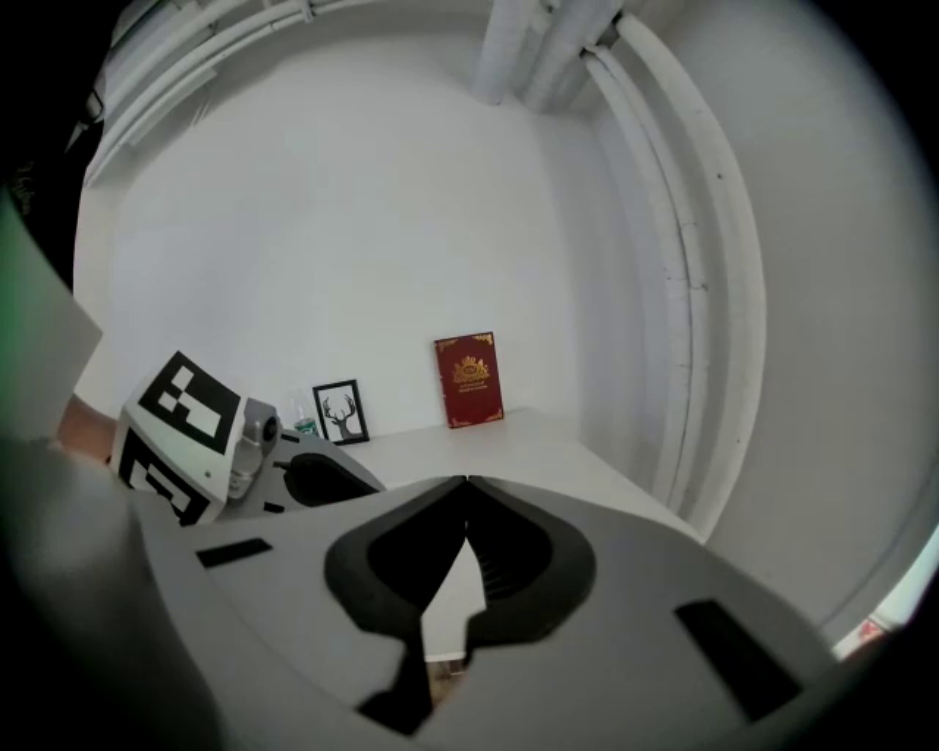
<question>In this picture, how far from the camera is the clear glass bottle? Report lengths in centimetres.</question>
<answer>53.2</answer>
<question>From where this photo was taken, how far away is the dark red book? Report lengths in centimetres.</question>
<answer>66.2</answer>
